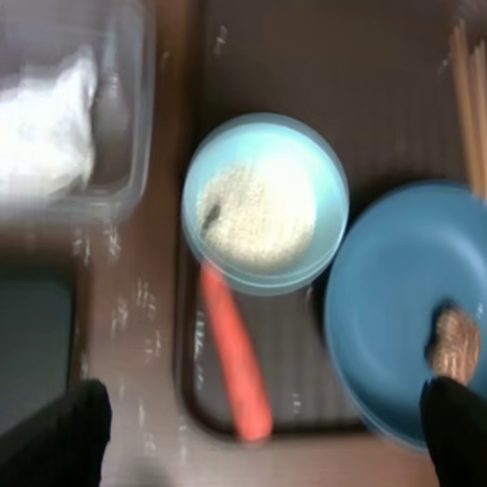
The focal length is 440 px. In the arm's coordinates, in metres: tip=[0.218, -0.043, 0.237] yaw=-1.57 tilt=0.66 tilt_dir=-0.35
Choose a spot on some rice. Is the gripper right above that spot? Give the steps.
Rice: pixel (256, 200)
Spot straight below the gripper: (182, 338)
Offset right in the picture ≈ 0.052 m
Offset up in the picture ≈ 0.106 m
Picture right, in the arm's axes = (cos(yaw), sin(yaw)) = (cos(-1.57), sin(-1.57)) = (0.001, -1.000)
Picture up, in the arm's axes = (-sin(yaw), cos(yaw)) = (1.000, 0.001)
Move = offset right * picture right + offset up * picture up = 0.052 * (0.001, -1.000) + 0.106 * (1.000, 0.001) = (0.106, -0.052) m
New position = tip + move = (0.218, -0.043) + (0.106, -0.052) = (0.324, -0.095) m
Distance to move = sqrt(0.106^2 + (-0.052)^2) = 0.118 m
Lined up (within 0.02 m)? 0.118 >= 0.02, so no
